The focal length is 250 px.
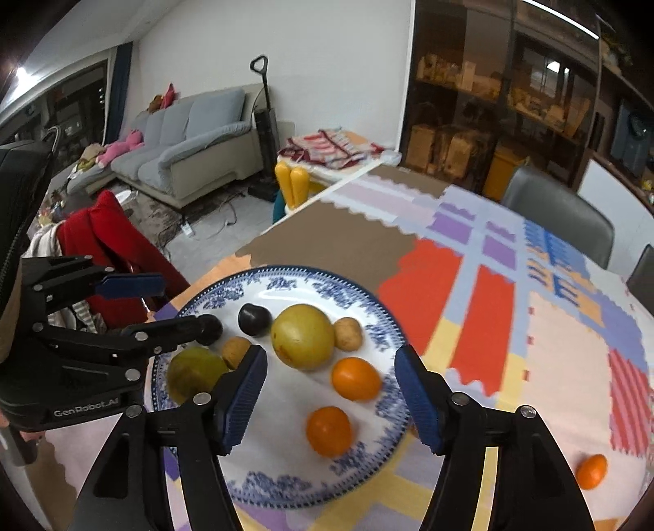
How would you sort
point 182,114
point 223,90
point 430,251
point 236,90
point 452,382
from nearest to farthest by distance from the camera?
1. point 452,382
2. point 430,251
3. point 236,90
4. point 223,90
5. point 182,114

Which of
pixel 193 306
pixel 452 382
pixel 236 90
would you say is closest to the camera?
pixel 452 382

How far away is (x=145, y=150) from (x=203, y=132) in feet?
3.452

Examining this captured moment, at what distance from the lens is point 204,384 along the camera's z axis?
0.458 feet

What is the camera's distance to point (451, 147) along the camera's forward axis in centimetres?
97.8

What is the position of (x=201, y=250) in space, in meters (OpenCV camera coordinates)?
(-0.798, -0.194, 1.400)

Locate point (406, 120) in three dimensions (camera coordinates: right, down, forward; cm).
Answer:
(34.4, -73.4, 94.3)

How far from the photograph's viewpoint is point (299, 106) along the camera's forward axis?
57.14 inches

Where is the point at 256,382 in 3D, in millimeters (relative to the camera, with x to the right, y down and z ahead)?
(-32, 43, 99)

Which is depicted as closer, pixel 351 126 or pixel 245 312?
pixel 245 312

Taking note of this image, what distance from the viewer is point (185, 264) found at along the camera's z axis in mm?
1307

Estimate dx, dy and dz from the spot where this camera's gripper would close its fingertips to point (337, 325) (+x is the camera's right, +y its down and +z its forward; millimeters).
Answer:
(4, -2, 69)

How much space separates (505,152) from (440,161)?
0.336 meters

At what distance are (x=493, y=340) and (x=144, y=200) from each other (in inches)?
109.24

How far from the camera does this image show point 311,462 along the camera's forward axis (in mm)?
136

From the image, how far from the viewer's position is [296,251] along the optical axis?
0.963 ft

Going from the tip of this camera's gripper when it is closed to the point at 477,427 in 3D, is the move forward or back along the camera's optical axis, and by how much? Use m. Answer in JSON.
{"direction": "back", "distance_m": 0.070}

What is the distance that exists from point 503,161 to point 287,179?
3.249 feet

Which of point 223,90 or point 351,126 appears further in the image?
point 223,90

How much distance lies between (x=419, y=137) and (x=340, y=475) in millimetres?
1274

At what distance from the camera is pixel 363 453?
0.458 feet

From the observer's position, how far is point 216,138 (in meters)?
1.362

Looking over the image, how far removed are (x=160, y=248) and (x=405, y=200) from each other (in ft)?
5.352

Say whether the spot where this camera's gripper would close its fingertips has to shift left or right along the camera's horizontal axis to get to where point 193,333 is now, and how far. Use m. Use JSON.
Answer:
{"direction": "left", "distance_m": 0.081}

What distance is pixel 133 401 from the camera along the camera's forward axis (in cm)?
6.7

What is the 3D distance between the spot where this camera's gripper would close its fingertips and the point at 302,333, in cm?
3.9

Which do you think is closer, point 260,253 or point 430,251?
point 260,253
